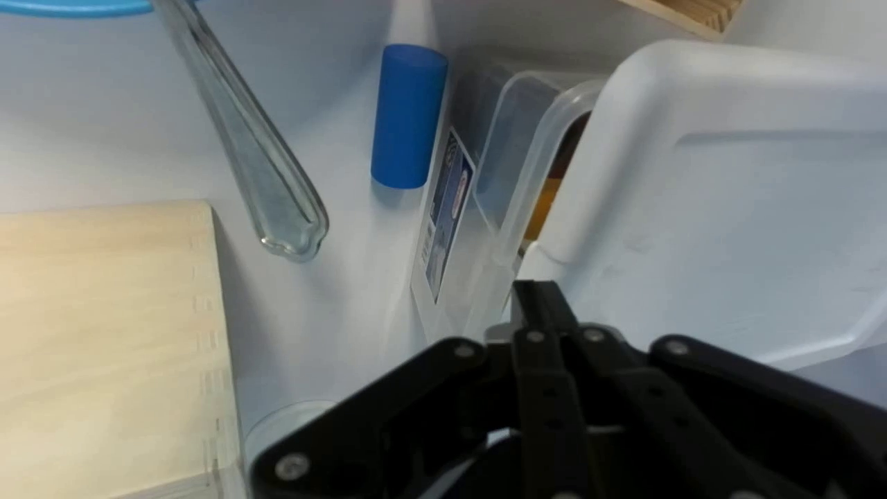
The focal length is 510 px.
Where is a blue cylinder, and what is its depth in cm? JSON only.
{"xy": [414, 64], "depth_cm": 22.1}
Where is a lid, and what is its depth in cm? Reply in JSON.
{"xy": [712, 241], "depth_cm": 21.6}
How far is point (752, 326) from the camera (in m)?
0.289
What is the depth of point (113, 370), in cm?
16.5
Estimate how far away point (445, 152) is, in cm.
27.2
